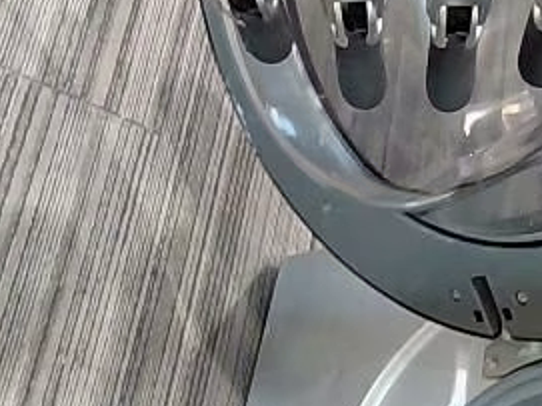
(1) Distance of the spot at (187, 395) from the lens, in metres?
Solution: I'd say 0.635 m.
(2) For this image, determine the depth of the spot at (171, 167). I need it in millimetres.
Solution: It's roughly 670 mm from the lens.
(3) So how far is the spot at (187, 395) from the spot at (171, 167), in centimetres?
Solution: Roughly 22.5 cm in a straight line.
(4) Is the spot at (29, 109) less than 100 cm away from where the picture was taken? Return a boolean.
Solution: true
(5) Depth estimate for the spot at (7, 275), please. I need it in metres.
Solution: Roughly 0.583 m.
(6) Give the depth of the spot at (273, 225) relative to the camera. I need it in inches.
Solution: Looks like 28.3 in.
